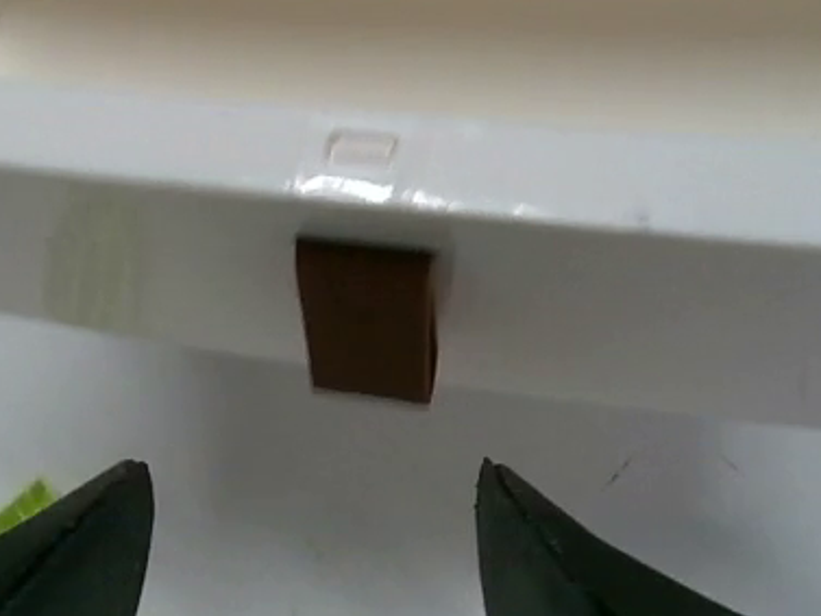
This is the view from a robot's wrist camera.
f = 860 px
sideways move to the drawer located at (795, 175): right: 2.3 in
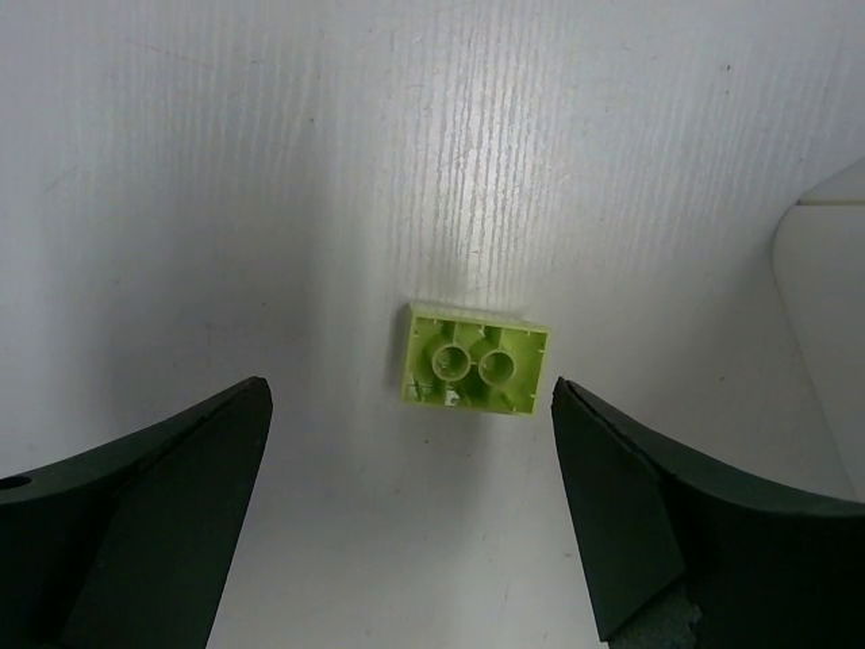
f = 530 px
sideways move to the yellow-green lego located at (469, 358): right: 0.7 in
